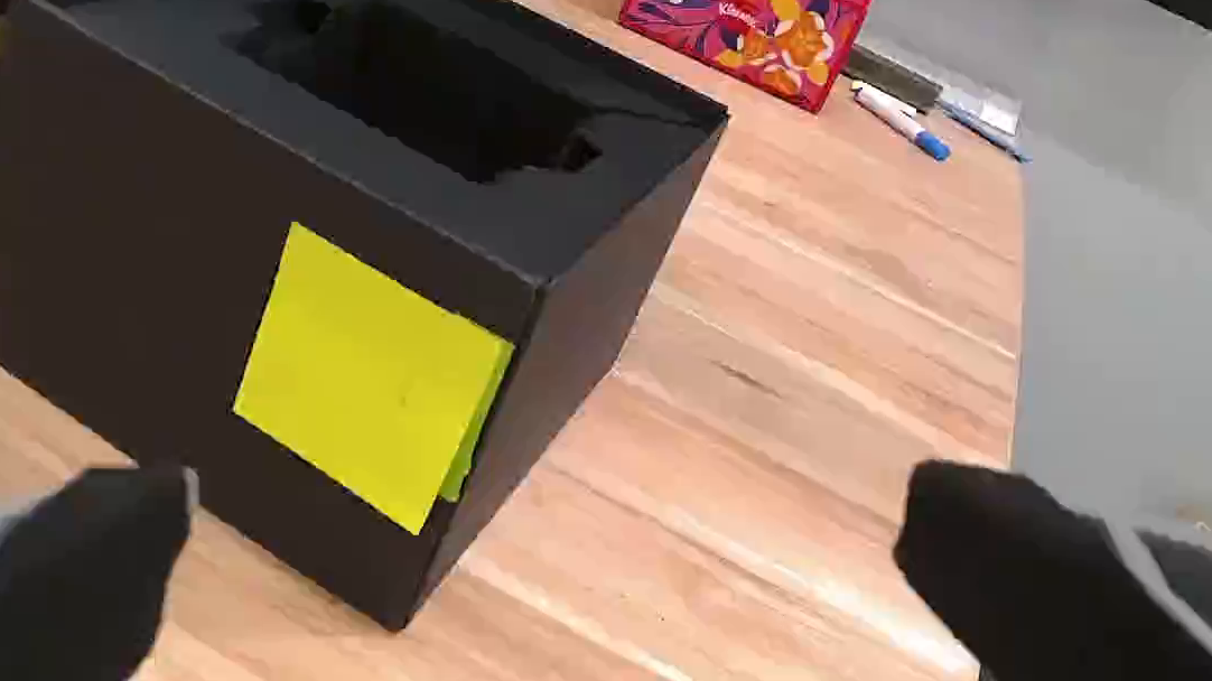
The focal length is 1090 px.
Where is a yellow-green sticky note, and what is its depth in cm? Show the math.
Location: (370, 393)
Edge pixels: (259, 325), (474, 445)
Size in pixels = sqrt((474 - 259)**2 + (445 - 325)**2) = 246 px
True size ~ 8.3 cm
Depth = focal length * true size / size in pixels = 1090 * 8.3 / 246 = 36.8 cm
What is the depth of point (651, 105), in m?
0.489
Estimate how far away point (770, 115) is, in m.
1.038
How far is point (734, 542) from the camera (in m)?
0.479
